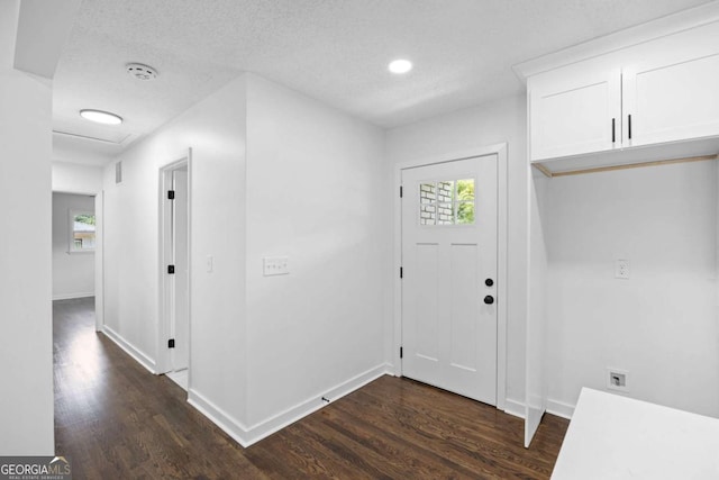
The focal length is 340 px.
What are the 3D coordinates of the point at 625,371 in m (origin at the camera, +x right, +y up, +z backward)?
(1.81, -0.90, -2.31)

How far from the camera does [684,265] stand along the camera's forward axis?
2.11 m

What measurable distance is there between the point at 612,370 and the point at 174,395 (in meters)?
3.46

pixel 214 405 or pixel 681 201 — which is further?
pixel 214 405

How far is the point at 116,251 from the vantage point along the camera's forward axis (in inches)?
173

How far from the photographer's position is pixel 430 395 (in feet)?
9.77

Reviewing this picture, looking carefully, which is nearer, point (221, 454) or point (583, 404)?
point (583, 404)

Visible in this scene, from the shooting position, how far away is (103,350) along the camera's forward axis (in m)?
4.14

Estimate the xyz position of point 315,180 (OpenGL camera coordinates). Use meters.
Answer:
(-0.36, 0.49, -2.77)

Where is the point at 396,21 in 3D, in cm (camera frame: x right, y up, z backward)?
(19, 116, -180)

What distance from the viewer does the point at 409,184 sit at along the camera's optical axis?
3.30m

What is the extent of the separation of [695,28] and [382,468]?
2.89 m

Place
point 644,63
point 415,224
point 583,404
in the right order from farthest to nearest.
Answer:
point 415,224 → point 644,63 → point 583,404

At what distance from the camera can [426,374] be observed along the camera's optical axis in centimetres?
320

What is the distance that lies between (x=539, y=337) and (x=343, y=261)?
1.65m

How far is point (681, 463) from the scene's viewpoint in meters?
0.89

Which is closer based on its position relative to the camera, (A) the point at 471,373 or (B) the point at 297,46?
(B) the point at 297,46

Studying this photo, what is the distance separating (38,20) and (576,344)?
336cm

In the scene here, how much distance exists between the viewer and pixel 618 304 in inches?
91.9

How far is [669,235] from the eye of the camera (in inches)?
84.7

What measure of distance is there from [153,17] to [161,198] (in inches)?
76.6

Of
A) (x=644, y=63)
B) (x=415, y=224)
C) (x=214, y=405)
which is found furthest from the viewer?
(x=415, y=224)

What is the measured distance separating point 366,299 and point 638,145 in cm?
233
